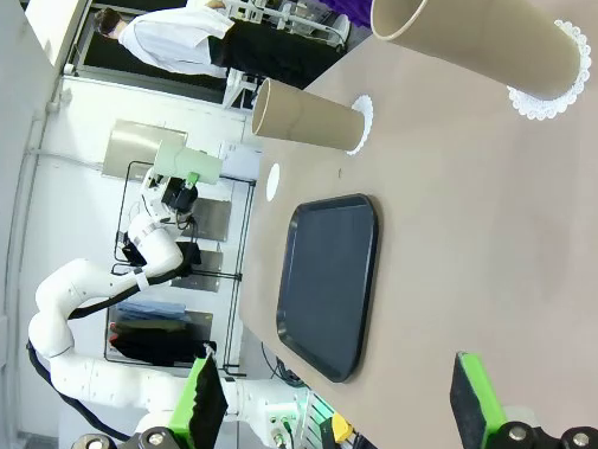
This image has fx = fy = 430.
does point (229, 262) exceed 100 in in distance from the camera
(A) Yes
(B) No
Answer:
A
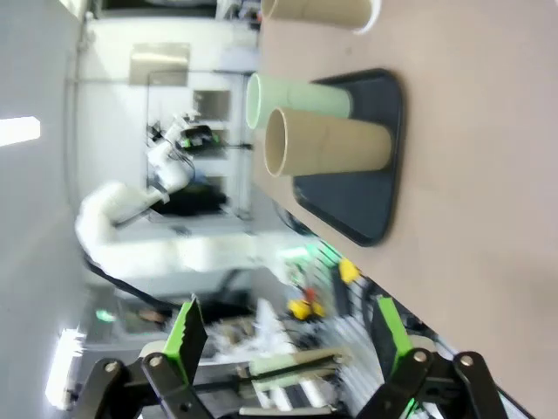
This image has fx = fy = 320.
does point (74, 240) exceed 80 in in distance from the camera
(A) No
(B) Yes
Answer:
B
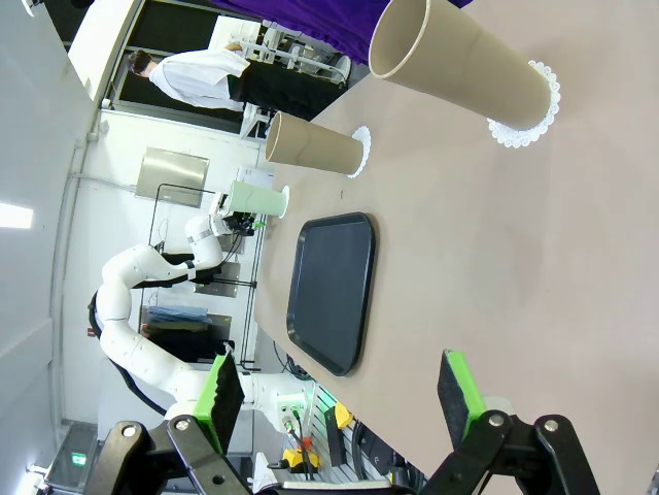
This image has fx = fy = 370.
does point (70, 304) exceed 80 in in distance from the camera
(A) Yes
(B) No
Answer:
A
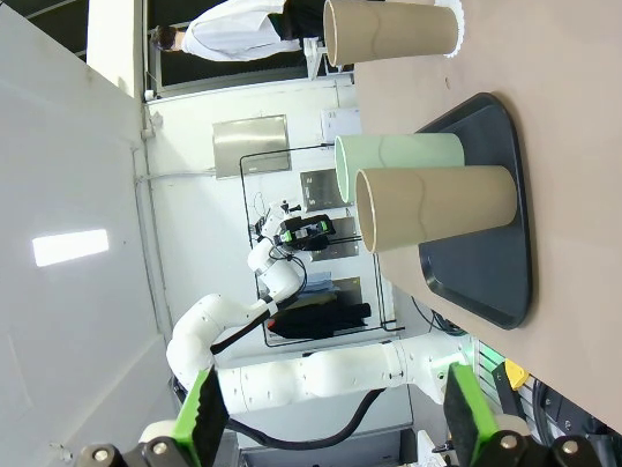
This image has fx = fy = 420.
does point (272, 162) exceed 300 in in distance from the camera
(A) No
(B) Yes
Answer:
A
